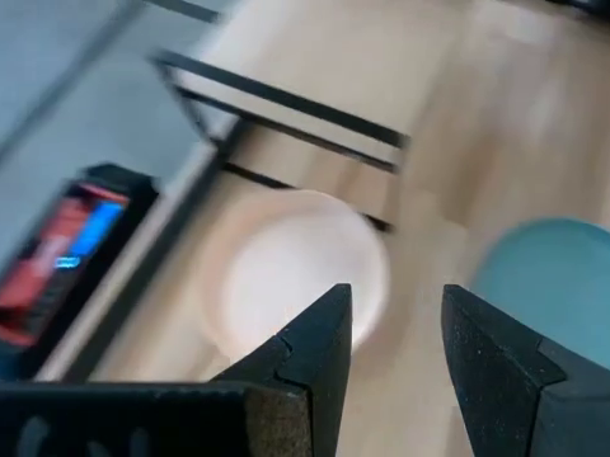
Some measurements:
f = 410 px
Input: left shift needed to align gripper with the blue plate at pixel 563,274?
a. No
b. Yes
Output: a.
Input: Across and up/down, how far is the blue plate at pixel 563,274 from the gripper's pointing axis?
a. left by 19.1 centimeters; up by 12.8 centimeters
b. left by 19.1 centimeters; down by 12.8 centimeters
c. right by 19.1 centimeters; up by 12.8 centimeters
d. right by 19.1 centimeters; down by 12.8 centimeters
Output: d.
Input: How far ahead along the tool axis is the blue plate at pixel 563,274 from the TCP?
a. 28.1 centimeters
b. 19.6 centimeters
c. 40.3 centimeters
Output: a.
